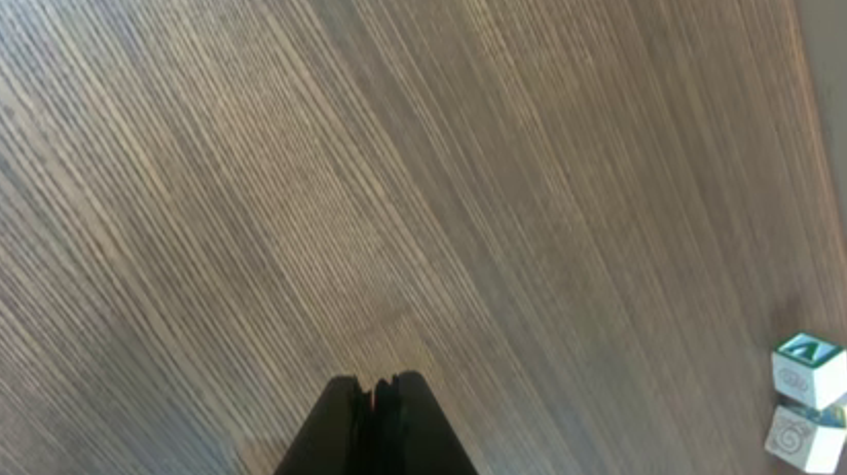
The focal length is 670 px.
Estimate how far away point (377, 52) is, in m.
0.279
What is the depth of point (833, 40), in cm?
37.4
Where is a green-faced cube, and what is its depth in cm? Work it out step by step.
Position in the image: (811, 369)
Edges: (800, 402), (822, 340)
Apparent span = √((822 - 800)² + (402 - 340)²) = 66 px
Real span ≈ 4.1 cm
Distance = focal length × real span / apparent span = 670 × 4.1 / 66 = 41.6 cm
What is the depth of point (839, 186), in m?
0.419
